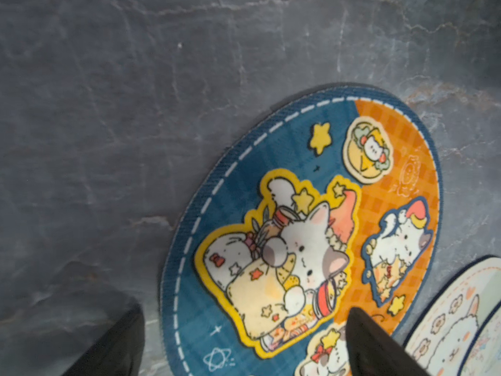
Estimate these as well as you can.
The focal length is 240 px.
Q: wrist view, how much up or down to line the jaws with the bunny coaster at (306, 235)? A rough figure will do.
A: The bunny coaster at (306, 235) is 2 cm up.
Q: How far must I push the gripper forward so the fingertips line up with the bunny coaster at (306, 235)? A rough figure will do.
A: Roughly 3 cm.
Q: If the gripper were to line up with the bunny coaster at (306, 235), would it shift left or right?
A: Right, no doubt.
